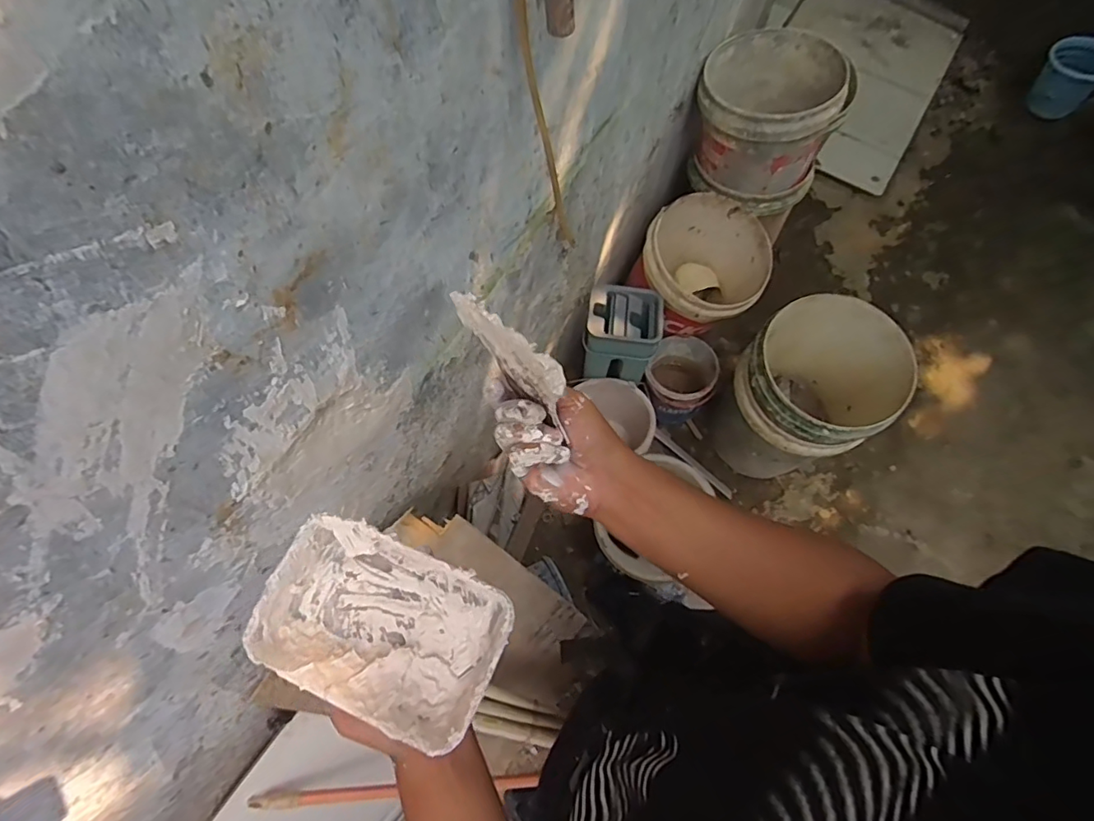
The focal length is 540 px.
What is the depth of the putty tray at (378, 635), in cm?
39.4
